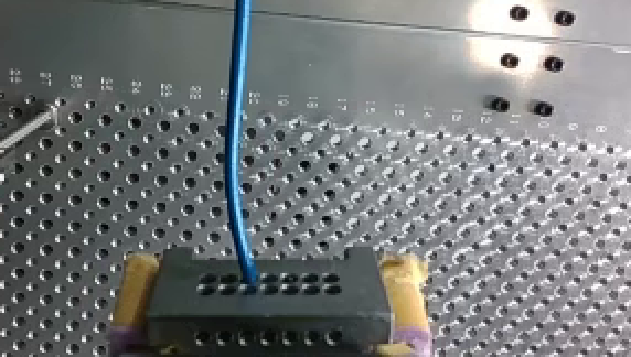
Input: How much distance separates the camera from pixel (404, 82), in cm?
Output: 45.4 centimetres
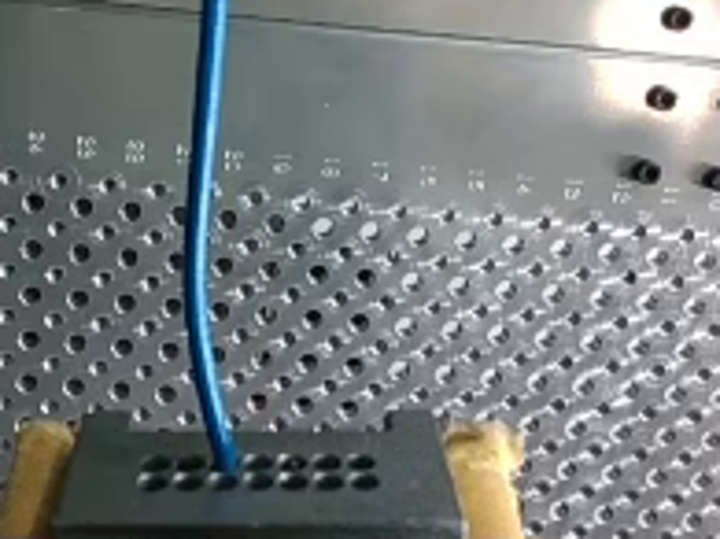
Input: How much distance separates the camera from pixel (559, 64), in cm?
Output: 45.2 centimetres
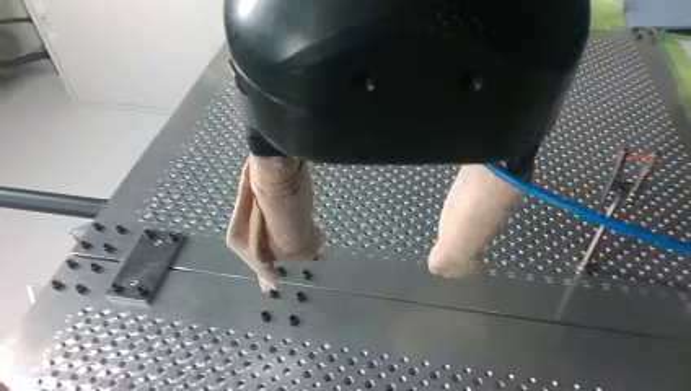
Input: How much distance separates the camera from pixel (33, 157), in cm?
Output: 179.4 centimetres
